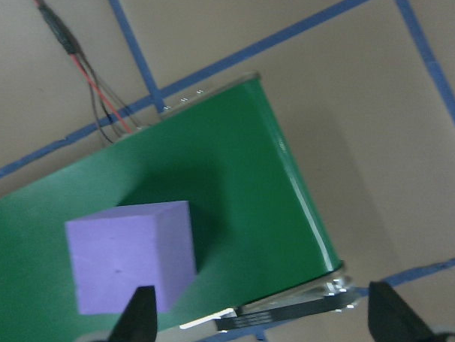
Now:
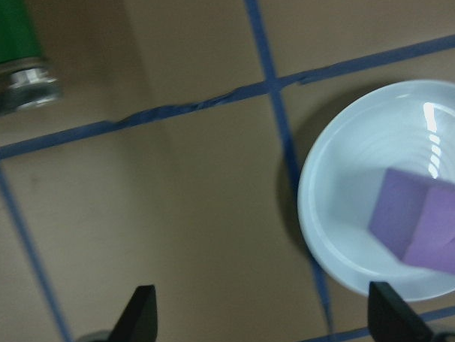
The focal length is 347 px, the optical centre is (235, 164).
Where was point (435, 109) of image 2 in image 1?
out of view
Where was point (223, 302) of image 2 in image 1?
out of view
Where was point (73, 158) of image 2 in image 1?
[317, 325]
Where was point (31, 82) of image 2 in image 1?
[329, 294]
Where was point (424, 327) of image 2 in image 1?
on the gripper
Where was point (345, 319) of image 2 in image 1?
out of view
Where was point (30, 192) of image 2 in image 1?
out of view
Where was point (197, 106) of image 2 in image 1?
[431, 268]
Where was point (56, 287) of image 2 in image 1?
out of view
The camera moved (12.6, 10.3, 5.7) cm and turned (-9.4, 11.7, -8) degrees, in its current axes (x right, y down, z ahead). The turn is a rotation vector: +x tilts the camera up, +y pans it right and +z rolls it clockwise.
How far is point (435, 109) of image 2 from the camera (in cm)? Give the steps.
Same point in image 1: out of view, so can't triangulate
Depth by eye ≈ 28.3 cm
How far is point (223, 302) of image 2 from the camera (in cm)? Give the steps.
Same point in image 1: out of view, so can't triangulate
Depth by eye ≈ 32.3 cm
